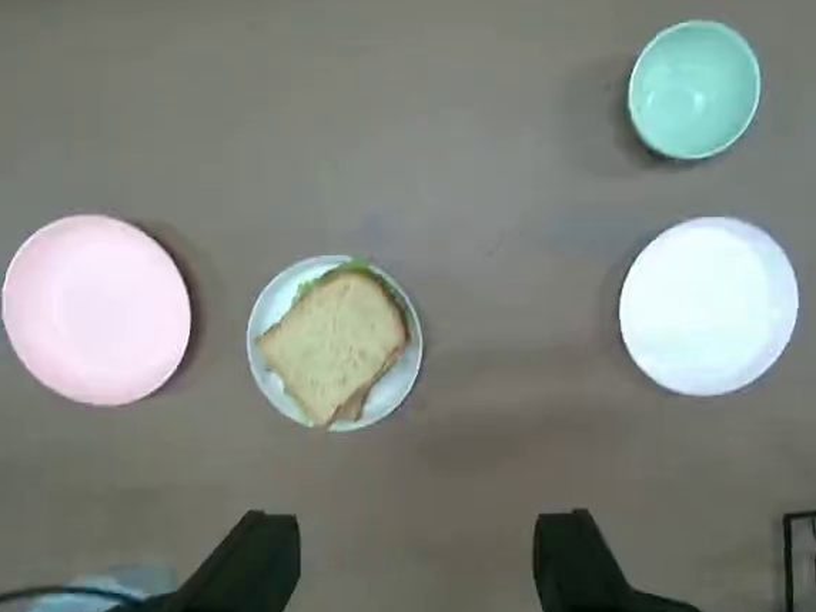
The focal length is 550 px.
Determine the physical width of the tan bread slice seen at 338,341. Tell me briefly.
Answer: Looks like 14.0 cm.
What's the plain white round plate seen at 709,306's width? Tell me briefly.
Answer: Approximately 18.5 cm.
